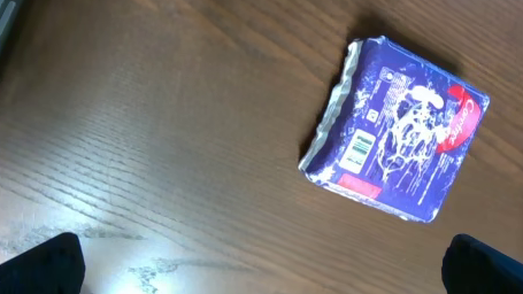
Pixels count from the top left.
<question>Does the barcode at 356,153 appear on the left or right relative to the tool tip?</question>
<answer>right</answer>
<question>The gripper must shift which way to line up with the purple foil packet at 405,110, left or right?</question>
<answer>right</answer>
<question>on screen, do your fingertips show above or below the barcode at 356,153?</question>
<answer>below</answer>
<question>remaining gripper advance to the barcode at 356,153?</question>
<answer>185 millimetres</answer>
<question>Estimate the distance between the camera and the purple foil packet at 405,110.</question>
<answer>300 millimetres</answer>
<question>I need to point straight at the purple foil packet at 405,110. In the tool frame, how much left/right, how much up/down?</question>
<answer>right: 116 millimetres / down: 50 millimetres</answer>
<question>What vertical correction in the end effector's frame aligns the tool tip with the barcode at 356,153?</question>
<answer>down: 79 millimetres</answer>
